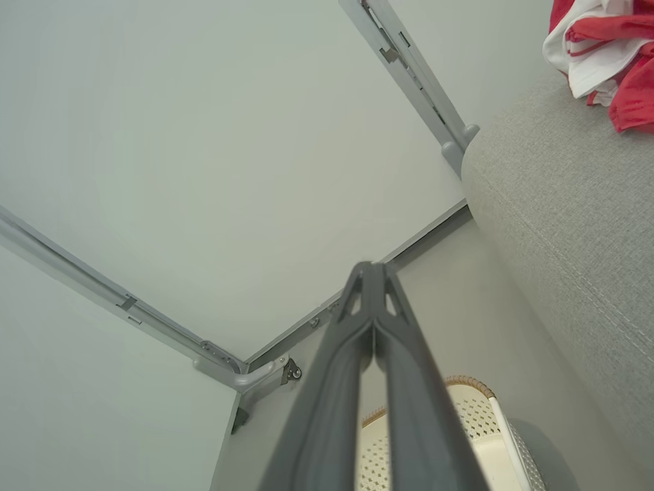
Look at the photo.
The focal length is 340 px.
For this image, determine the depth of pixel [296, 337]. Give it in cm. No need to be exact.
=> It's 117 cm away.
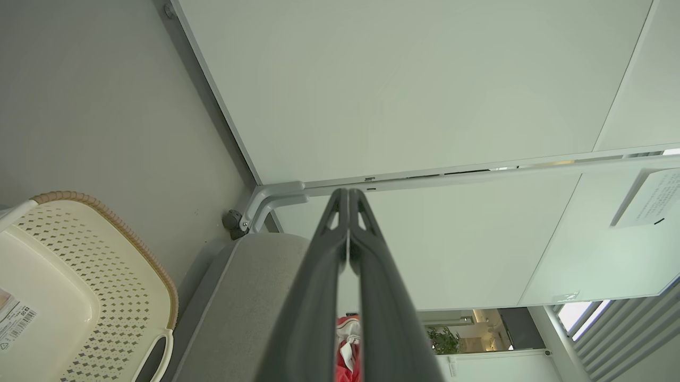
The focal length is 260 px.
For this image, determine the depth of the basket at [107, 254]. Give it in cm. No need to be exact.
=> It's 39 cm away.
